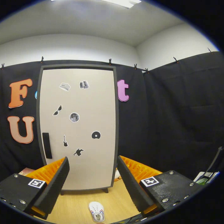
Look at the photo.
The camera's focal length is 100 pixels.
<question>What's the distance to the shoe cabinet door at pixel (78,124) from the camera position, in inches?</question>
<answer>16.4 in.</answer>
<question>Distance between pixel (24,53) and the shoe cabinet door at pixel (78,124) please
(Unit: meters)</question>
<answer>1.757 m.</answer>
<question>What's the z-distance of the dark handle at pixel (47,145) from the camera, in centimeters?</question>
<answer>34.6 cm.</answer>
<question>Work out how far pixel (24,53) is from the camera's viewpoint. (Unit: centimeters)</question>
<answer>90.8 cm.</answer>
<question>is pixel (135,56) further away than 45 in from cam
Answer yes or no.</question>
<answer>Yes.</answer>
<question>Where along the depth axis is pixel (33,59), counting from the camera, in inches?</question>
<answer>39.2 in.</answer>
